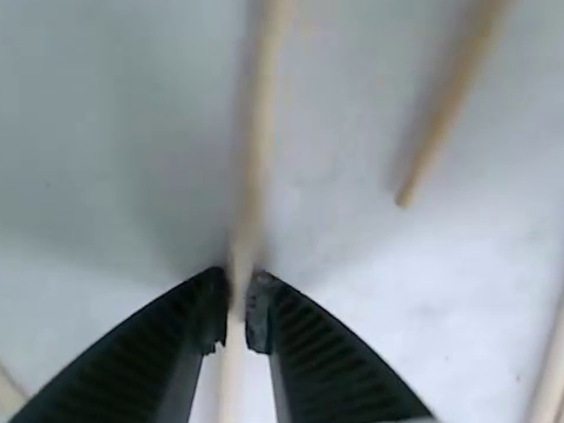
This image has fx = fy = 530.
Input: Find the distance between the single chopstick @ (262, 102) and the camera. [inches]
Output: Roughly 4.9 inches
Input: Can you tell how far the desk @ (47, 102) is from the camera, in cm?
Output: Roughly 12.1 centimetres
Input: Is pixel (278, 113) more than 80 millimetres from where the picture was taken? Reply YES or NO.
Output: YES
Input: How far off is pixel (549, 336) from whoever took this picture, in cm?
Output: Roughly 16.2 centimetres
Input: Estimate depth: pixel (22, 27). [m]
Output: Roughly 0.113 metres
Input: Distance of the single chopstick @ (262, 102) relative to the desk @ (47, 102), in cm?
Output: Roughly 5.0 centimetres
